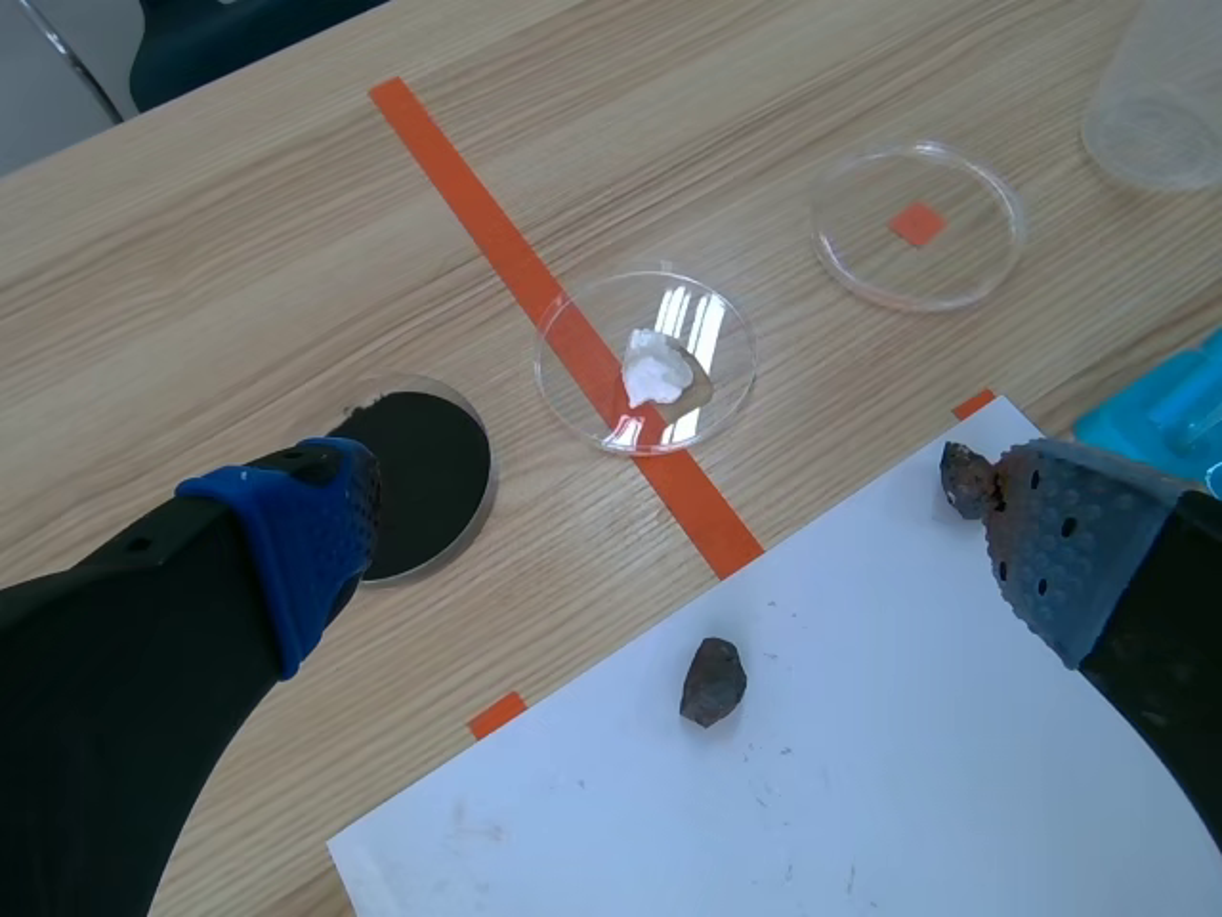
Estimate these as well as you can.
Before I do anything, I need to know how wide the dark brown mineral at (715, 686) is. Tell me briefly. Around 0.7 inches across.
